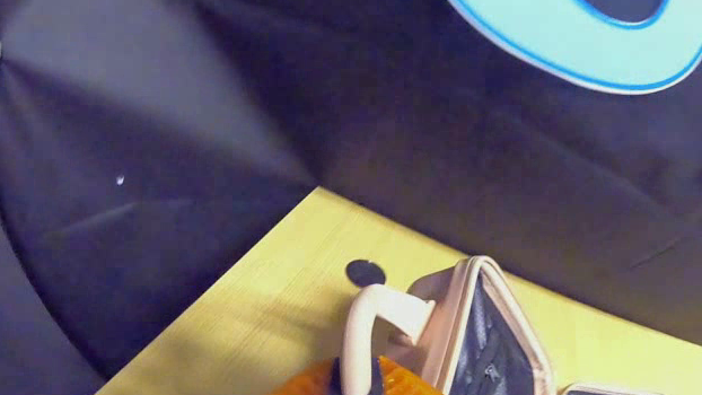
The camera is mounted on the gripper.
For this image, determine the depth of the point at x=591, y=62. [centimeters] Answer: The point at x=591, y=62 sits about 27.6 centimeters away.
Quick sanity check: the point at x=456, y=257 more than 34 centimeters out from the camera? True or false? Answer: True
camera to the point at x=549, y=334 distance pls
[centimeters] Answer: Its depth is about 45.7 centimeters.
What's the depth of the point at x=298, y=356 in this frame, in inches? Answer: 13.7 inches, roughly.
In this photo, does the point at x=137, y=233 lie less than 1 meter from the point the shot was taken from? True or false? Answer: True
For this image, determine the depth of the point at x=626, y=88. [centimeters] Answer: About 27.7 centimeters from the camera.
